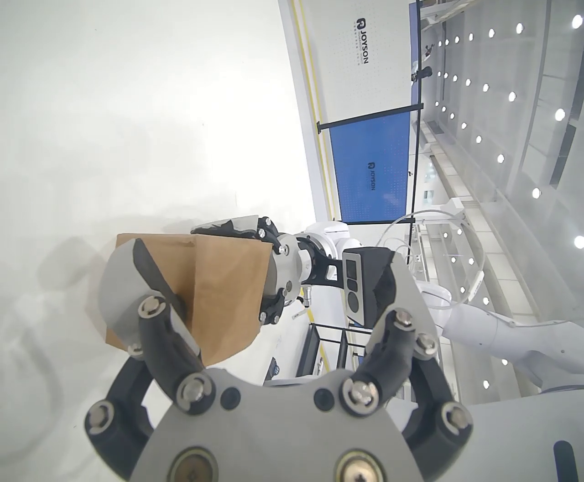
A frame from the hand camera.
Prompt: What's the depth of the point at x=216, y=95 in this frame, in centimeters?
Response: ~25.2 cm

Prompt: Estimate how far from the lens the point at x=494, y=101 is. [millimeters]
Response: ~4170 mm

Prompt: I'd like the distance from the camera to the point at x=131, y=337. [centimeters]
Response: ~7.5 cm

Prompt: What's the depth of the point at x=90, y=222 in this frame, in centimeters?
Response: ~14.0 cm

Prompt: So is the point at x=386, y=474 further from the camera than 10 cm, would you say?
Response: no

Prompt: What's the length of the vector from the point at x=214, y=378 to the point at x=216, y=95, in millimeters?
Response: ~292 mm

